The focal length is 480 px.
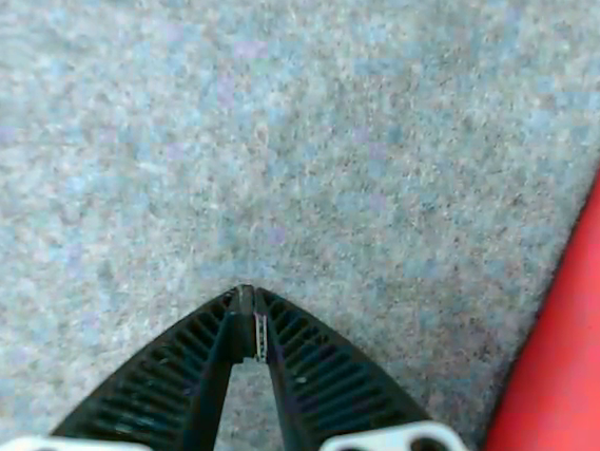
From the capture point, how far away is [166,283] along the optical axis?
0.402ft

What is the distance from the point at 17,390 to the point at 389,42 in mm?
130

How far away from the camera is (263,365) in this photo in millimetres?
129

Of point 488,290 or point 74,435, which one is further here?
point 488,290

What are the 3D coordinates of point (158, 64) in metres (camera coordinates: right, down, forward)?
(-0.036, -0.041, 0.120)

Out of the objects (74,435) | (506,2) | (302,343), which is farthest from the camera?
(506,2)

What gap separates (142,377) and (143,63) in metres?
0.076

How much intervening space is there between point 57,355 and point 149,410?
5.0cm

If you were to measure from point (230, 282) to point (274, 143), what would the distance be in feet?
0.126

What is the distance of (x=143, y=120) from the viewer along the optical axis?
0.120 m

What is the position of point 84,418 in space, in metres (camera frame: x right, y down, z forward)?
(-0.037, 0.033, 0.081)

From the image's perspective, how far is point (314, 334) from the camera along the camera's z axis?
0.354 ft

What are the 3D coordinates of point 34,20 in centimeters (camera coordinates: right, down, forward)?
(-6.6, -5.1, 11.5)

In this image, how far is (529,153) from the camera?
0.138m

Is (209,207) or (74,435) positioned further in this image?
(209,207)

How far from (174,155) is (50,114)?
0.105 ft

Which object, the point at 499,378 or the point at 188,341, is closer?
the point at 188,341

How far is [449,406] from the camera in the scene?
142 millimetres

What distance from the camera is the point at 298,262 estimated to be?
0.421 feet

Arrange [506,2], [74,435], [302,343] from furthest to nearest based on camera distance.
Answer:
[506,2], [302,343], [74,435]

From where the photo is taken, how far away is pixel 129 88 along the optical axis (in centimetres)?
11.9

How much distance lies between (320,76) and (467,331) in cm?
8.1

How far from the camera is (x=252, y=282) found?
0.127 metres
